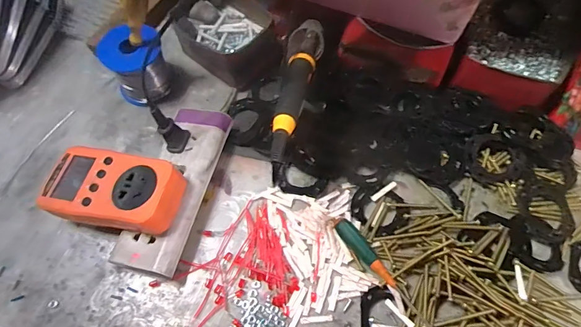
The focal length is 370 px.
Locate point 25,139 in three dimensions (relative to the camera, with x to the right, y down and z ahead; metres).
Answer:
(-0.284, -0.026, 0.398)

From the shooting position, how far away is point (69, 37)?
0.460 metres

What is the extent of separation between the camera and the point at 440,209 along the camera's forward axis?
376 mm

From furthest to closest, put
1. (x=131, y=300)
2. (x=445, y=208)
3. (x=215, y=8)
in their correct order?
(x=215, y=8), (x=445, y=208), (x=131, y=300)

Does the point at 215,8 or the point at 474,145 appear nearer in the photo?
the point at 474,145

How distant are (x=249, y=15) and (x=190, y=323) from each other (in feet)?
1.153

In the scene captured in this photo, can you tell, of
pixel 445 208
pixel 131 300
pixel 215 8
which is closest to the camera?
pixel 131 300

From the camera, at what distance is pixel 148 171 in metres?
0.321

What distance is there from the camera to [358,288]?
13.34 inches

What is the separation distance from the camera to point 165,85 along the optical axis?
17.06 inches

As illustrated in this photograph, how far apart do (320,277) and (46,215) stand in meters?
0.274

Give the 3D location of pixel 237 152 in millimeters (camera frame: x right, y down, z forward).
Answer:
(-58, -13, 407)

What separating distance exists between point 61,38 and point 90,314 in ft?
1.115

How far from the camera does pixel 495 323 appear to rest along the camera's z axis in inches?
12.58

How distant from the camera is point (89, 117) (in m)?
0.418

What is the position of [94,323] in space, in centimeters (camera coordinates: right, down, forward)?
(-17.3, 14.1, 32.8)

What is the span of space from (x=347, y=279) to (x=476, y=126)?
214 millimetres

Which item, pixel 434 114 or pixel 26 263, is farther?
pixel 434 114

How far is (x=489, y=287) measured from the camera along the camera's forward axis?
326mm

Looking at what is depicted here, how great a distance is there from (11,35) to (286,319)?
0.426 m

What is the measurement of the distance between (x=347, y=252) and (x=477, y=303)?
11.8cm

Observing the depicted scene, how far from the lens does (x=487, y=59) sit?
0.404 metres
